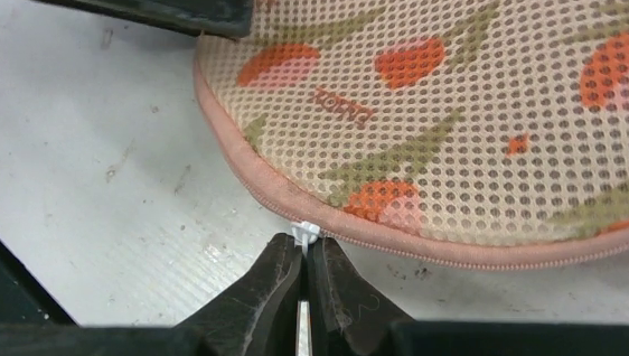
Question: Report the depth value at point (479, 255).
Answer: That's 12.8 cm.

Question: Find the distance between point (122, 287) and point (479, 255).
Answer: 15.1 cm

Question: In the actual world, point (174, 116) is how far from point (129, 110)?
Answer: Looks like 2.5 cm.

Question: hey which is further back, point (122, 287) or point (435, 156)
Answer: Point (122, 287) is farther.

Question: Which of the two, point (174, 116) or point (382, 306), is further from the camera?
Answer: Point (174, 116) lies farther out.

Question: hey which is further back, point (129, 110) or point (294, 132)
Answer: Point (129, 110) is the more distant one.

